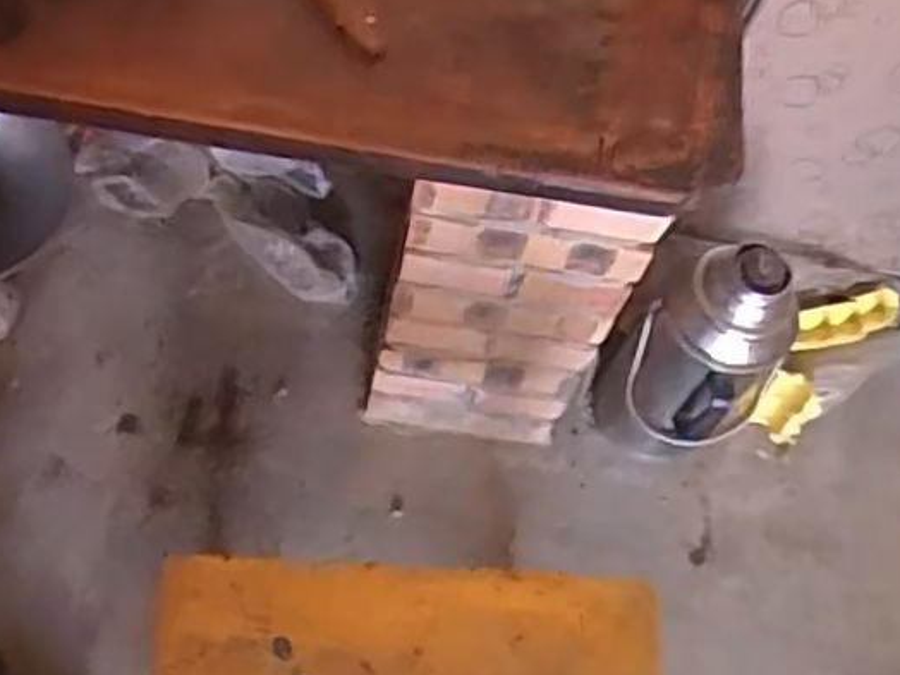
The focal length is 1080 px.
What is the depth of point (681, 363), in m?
1.202
